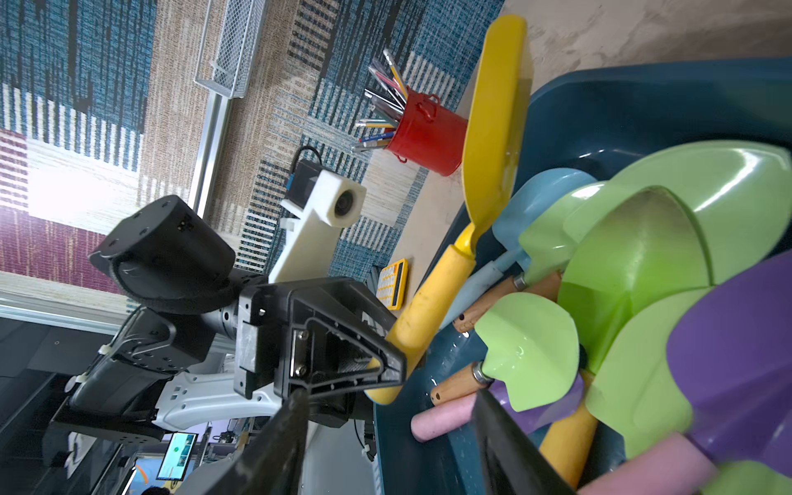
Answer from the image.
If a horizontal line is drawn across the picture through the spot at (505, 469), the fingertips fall above it.
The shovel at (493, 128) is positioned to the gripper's right.
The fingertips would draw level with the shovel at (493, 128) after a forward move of 7.6 centimeters.
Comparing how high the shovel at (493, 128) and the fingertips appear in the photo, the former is higher.
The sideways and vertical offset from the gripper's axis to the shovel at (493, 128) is 4.6 centimeters to the right and 7.6 centimeters up.
